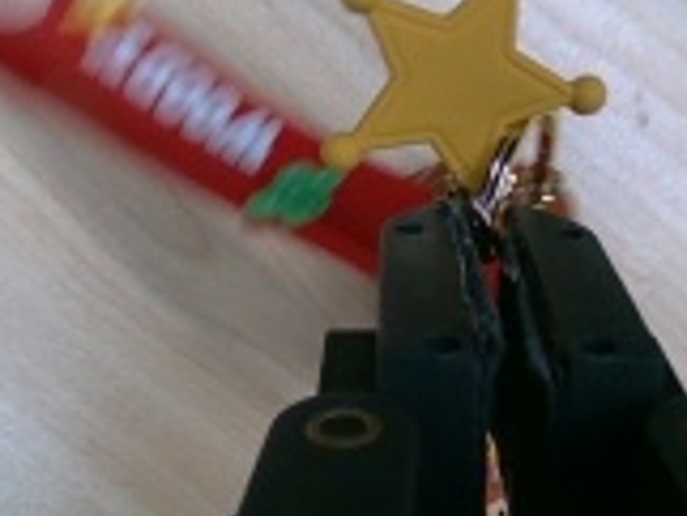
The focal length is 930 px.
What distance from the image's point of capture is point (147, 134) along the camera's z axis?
6.37 inches

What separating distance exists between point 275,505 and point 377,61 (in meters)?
0.123

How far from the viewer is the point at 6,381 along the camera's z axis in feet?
0.555

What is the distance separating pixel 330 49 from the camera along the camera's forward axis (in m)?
0.175

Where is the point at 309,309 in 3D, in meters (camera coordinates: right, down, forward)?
(-0.006, 0.010, 0.178)

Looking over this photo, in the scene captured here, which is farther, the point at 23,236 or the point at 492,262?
the point at 23,236

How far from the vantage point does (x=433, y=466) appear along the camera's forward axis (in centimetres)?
8.1

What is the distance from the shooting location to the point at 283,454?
0.072m

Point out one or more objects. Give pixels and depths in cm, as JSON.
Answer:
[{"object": "keychain", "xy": [441, 91], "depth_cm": 12.5}]

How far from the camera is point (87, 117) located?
0.164 m

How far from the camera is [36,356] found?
0.557 ft

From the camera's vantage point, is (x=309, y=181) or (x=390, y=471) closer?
(x=390, y=471)

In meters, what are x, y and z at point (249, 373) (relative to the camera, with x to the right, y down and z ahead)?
(-0.017, 0.022, 0.177)

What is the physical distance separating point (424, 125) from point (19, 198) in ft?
0.261

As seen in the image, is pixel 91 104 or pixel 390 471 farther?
pixel 91 104

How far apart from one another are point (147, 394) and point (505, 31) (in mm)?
95

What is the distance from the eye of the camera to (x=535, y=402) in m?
0.084

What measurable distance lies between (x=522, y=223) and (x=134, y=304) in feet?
0.274
